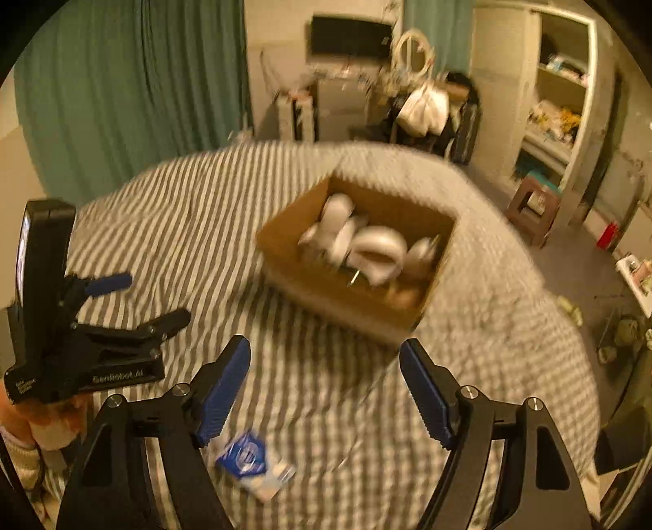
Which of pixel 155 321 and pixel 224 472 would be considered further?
pixel 224 472

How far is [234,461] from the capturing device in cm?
20.2

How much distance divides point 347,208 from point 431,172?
1.377 ft

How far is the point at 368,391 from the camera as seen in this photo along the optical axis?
28.6 cm

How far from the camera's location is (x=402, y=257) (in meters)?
0.336

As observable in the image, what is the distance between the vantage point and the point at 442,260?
0.899 ft

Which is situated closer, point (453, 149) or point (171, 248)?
point (171, 248)

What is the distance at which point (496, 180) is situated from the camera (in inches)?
78.58

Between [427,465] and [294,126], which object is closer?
[427,465]

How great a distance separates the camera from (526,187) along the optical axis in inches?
51.01

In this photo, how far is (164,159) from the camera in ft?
6.014

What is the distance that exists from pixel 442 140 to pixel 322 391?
1450mm

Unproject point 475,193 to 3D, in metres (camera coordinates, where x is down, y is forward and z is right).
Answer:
(-0.232, 0.608, 0.430)

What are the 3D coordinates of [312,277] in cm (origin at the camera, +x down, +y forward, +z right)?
(0.4, 27.9, -1.5)

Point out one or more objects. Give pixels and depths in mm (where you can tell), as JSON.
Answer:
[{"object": "white tape roll", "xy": [381, 251], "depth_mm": 335}, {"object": "bed stand green curtains", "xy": [122, 82]}, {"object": "small stool", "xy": [534, 208], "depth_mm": 1471}]

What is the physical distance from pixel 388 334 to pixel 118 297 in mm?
389

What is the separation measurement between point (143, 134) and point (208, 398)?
234.0 cm

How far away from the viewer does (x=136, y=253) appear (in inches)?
12.84
